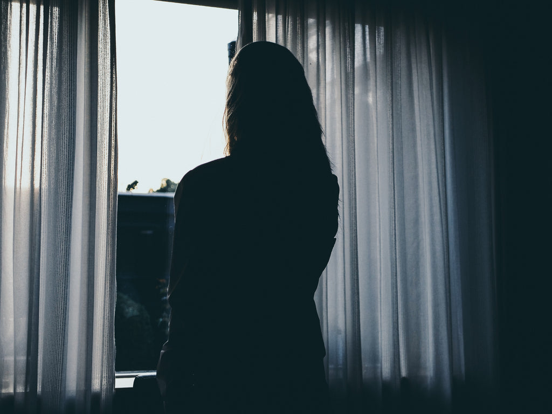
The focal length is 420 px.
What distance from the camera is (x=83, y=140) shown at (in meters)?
1.66

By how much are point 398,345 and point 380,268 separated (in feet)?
1.13

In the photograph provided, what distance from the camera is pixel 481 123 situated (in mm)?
2113

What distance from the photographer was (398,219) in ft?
6.35

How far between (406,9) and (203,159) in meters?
1.25

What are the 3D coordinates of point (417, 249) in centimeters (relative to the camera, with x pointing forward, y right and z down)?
(195, 66, 20)

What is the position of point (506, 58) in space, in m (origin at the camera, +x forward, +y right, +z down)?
(2.14, 1.18, -0.76)

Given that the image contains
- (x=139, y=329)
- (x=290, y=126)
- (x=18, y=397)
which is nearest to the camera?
(x=290, y=126)

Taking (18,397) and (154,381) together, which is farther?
(18,397)

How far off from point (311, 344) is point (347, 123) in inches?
51.1

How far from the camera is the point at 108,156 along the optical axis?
65.9 inches

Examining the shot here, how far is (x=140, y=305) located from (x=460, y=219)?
5.10 feet

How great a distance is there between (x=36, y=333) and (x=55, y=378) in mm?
180

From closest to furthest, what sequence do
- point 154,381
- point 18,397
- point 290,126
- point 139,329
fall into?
point 290,126 < point 154,381 < point 18,397 < point 139,329

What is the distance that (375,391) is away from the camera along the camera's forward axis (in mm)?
1834

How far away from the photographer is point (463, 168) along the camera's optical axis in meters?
2.06

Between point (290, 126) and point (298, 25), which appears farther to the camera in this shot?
point (298, 25)

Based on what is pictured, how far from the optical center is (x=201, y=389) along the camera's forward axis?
74 cm

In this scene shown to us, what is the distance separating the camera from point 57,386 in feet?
5.10

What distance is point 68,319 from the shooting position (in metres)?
1.58

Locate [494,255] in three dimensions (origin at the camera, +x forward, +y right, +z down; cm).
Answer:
(204, 106, 24)

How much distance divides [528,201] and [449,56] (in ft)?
2.71

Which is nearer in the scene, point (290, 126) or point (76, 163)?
point (290, 126)
